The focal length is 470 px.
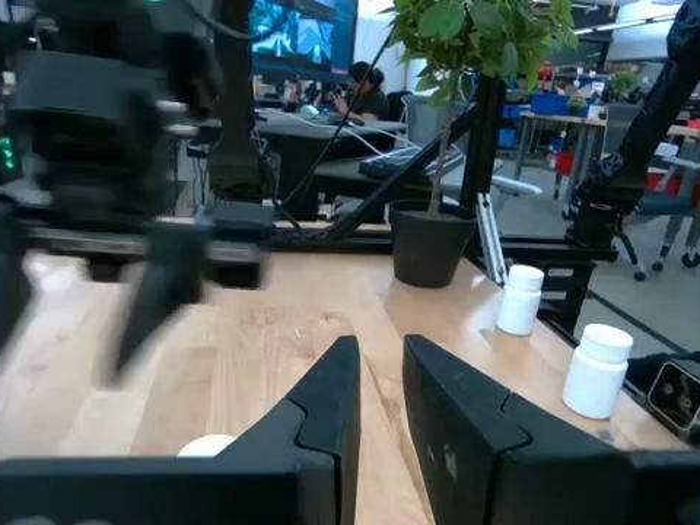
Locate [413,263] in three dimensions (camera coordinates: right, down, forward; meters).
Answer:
(0.085, 0.001, 0.644)

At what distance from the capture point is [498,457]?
5.8 cm

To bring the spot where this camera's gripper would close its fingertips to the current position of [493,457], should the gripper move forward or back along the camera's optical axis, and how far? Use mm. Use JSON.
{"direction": "back", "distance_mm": 51}

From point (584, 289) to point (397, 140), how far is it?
23.77 inches

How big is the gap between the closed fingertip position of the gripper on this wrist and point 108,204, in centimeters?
18.9

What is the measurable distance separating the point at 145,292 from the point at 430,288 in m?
0.482

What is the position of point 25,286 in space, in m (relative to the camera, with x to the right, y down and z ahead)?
(-0.166, 0.012, 0.234)

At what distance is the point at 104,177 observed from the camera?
236mm

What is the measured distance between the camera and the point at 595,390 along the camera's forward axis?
39.4 cm

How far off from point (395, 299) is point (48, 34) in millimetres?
457

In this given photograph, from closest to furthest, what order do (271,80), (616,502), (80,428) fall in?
1. (616,502)
2. (80,428)
3. (271,80)

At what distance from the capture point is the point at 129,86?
212mm

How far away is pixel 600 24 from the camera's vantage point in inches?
155.71

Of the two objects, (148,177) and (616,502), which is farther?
(148,177)

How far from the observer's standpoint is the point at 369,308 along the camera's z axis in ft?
1.880

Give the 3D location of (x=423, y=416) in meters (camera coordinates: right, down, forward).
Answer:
(0.014, 0.029, 0.088)

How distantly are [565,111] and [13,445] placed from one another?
4.242 metres

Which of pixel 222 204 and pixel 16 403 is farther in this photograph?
pixel 16 403

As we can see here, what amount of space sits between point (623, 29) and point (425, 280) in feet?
14.056

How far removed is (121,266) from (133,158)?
6.2 cm

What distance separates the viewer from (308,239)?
741 mm

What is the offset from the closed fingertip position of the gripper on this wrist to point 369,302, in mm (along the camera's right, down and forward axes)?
(18, 29, 477)

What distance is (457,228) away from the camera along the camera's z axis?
62.3cm

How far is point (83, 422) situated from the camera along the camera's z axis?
340mm

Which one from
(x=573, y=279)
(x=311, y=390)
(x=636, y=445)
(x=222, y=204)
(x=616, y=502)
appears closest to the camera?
(x=616, y=502)

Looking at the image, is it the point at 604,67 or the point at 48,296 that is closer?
the point at 48,296

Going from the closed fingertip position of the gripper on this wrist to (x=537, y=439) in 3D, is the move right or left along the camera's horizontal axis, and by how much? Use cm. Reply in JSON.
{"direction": "right", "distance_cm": 1.8}
